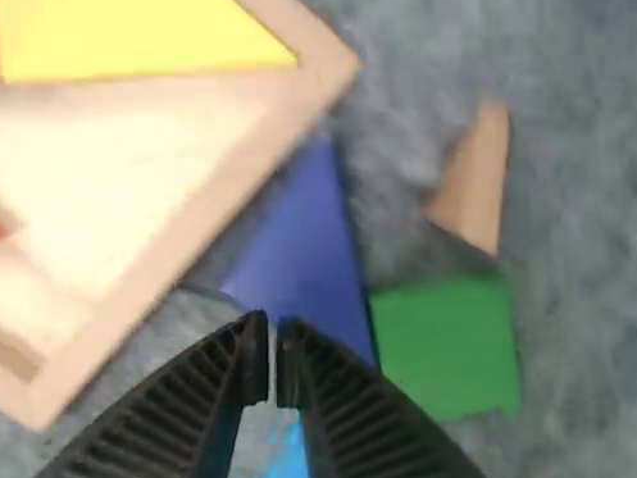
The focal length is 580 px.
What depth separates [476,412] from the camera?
0.153 meters

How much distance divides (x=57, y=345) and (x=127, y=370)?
0.062 ft

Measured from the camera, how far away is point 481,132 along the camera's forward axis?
14.8 centimetres

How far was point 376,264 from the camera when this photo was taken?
0.155 m

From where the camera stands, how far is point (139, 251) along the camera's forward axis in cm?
14.7

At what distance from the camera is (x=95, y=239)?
0.145 meters

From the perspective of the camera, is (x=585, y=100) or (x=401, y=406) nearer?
(x=401, y=406)

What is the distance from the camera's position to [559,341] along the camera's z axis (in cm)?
16.0

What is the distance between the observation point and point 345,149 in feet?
0.492

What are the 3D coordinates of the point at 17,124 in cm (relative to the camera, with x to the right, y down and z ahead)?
(-7.4, -2.8, 14.2)

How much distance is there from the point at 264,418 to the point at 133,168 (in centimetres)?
7.5

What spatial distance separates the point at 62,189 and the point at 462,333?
108 mm

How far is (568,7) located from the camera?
0.150m

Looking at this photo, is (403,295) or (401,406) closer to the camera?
(401,406)

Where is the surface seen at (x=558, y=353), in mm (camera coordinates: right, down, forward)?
(66, 31, 160)

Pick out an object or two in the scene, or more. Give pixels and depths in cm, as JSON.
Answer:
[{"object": "tray", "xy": [310, 68], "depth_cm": 14.2}, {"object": "tan triangle", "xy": [476, 183], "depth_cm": 14.2}, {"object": "green square", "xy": [445, 345], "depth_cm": 15.1}, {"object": "dark blue triangle", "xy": [305, 251], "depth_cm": 14.5}]

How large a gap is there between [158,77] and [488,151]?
0.084 m

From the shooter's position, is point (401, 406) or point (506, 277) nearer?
point (401, 406)
